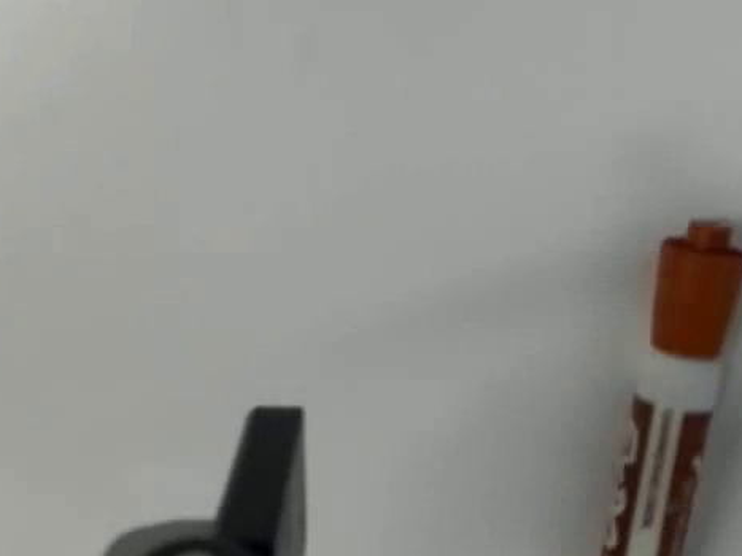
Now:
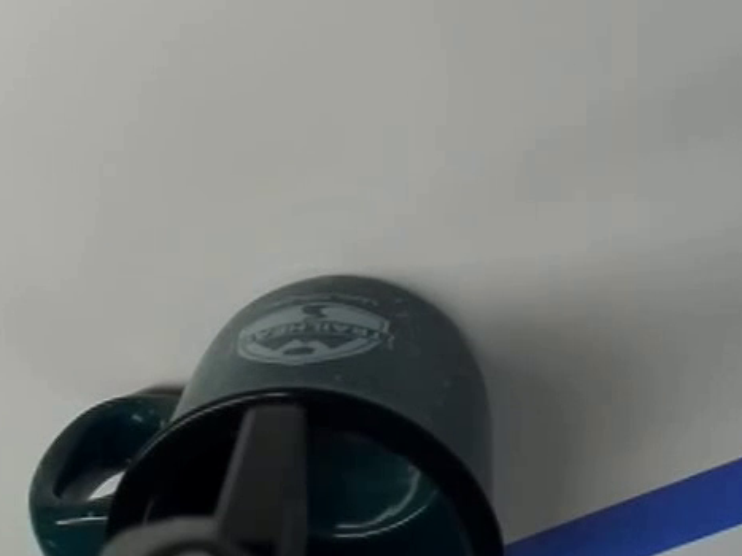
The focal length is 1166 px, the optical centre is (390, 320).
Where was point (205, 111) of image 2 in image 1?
[14, 381]
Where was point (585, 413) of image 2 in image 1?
out of view
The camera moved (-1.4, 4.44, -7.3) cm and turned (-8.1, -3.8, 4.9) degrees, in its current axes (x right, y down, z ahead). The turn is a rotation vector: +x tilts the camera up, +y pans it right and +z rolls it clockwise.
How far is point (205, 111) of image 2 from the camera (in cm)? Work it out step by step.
Match in image 1: (14, 381)
Lens distortion: small
With the camera's turn undone = (14, 381) rotated by (8.1, 3.8, -4.9) degrees = (97, 245)
Disparity in y = 245 - 111 = 134 px
Pixels from centre = 245 - 320 = -75 px
Depth = (focal length * move down - pixels from centre * move ahead) / disparity = (1166 * 4.44 - (-75) * (-7.3)) / 134 = (5177.04 - 547.5) / 134 = 4629.54 / 134 = 34.5 cm
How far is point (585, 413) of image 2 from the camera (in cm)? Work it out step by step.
Match in image 1: out of view, so can't triangulate
Estimated depth: about 38.1 cm
